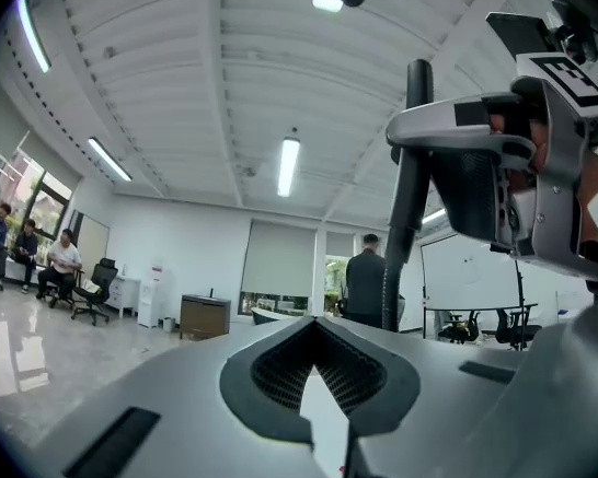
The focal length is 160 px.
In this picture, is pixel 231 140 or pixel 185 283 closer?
pixel 231 140

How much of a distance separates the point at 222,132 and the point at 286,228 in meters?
2.427

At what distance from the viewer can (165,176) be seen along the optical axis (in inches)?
107.92

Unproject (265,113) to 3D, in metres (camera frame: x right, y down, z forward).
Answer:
(-0.399, -1.424, 1.591)

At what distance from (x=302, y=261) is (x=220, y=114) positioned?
10.004 feet

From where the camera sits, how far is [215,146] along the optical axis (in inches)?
82.05

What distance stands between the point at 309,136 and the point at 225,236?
259.0cm

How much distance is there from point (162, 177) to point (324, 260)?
3929 mm

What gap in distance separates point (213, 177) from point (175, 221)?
4.556 ft

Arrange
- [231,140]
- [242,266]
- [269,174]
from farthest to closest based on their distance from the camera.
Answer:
[242,266]
[269,174]
[231,140]

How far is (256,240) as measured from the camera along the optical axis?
356.9 centimetres

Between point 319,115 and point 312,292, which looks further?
point 312,292

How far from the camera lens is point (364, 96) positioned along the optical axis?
4.172 ft

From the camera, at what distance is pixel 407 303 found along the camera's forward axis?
3.690 metres

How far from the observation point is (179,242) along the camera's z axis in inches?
122.54

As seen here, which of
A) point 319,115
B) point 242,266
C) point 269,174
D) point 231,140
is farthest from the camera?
point 242,266

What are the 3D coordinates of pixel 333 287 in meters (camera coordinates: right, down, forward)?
(0.775, 1.101, 3.608)

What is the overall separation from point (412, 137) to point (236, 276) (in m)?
3.528

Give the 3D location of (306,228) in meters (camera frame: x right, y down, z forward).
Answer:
(0.165, -0.258, 3.847)

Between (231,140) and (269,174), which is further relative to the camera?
(269,174)

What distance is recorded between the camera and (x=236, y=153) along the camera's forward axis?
223.3 centimetres

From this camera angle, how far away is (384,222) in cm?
400.5

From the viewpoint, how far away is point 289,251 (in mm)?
3673
